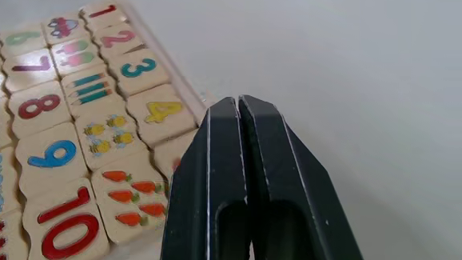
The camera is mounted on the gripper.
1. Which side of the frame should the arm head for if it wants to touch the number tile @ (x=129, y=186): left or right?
left
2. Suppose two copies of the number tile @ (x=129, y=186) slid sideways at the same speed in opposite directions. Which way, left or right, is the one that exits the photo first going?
left
